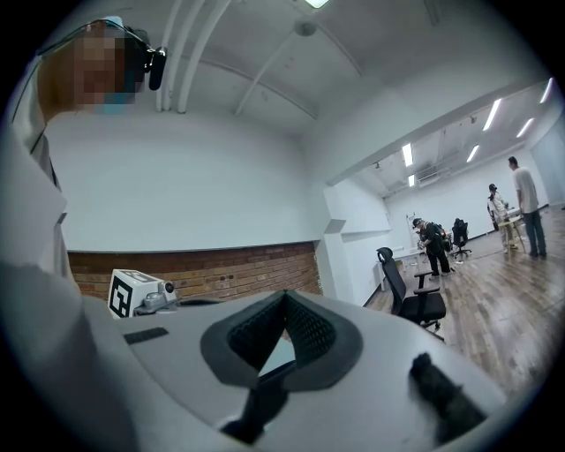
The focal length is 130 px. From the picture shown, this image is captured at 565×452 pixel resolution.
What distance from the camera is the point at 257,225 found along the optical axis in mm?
1195

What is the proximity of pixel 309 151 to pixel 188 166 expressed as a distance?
5.800 feet

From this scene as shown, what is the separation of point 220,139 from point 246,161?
37.4 cm

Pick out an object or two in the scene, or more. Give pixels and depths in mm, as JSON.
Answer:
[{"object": "red brick wall", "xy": [220, 261], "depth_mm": 1033}]

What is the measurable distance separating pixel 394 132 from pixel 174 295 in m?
1.966

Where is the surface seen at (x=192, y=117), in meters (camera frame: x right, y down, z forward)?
(-0.994, -1.179, 1.058)

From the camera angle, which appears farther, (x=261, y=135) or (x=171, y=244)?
(x=261, y=135)

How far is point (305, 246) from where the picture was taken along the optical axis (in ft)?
5.552

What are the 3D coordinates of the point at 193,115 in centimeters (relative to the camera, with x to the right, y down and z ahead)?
(-100.5, -123.4, 107.0)

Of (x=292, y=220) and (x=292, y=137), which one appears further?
(x=292, y=137)

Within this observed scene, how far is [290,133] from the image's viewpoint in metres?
2.067

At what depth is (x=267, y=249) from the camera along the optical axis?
4.431 feet

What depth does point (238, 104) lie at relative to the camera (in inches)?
54.07

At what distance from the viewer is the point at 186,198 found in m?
0.876

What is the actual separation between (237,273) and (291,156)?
175.9 cm

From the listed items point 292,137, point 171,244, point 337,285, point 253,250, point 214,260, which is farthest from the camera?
point 292,137

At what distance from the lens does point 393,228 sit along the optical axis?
18.687ft

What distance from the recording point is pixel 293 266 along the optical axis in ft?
4.887
